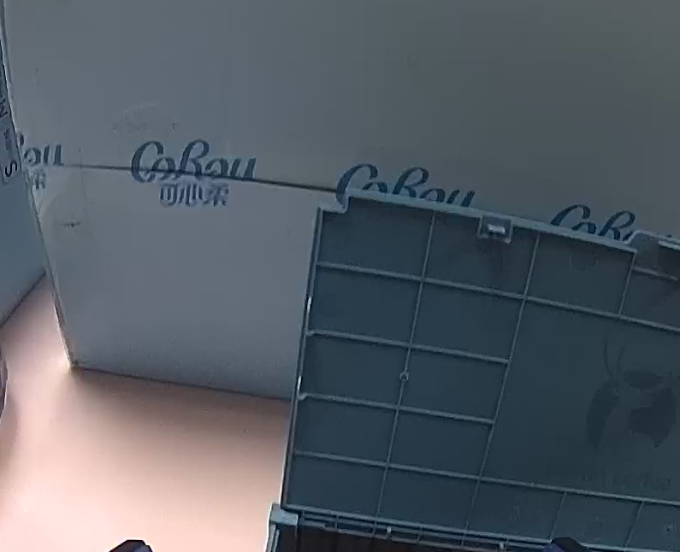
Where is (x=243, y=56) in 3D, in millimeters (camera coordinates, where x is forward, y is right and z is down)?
(230, -36, -84)

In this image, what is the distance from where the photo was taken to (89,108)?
9.73 inches

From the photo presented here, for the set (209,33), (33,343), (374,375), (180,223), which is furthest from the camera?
(33,343)

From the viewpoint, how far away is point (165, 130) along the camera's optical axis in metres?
0.251

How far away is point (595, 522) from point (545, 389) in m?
0.054

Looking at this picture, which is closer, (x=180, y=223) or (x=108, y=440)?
(x=180, y=223)

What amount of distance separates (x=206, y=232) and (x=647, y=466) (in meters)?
0.202

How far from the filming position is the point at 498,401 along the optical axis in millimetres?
180

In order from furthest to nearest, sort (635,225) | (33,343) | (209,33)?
(33,343) → (635,225) → (209,33)

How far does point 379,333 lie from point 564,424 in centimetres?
6.3

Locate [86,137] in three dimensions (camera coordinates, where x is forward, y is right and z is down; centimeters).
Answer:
(25.6, -10.7, -6.3)

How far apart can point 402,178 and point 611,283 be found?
0.343ft

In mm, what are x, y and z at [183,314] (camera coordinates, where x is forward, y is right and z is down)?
(313, -78, 18)

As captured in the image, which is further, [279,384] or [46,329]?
[46,329]

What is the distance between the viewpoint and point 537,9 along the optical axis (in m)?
0.204

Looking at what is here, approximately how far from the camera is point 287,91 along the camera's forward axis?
9.30 inches

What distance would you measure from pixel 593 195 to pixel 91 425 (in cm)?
27.4

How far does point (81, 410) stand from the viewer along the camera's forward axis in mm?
330

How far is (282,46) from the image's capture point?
0.739 feet

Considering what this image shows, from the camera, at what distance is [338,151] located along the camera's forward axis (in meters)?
0.249

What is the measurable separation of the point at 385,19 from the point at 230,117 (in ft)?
0.235

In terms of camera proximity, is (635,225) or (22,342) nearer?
(635,225)

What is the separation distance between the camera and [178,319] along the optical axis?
1.037 feet
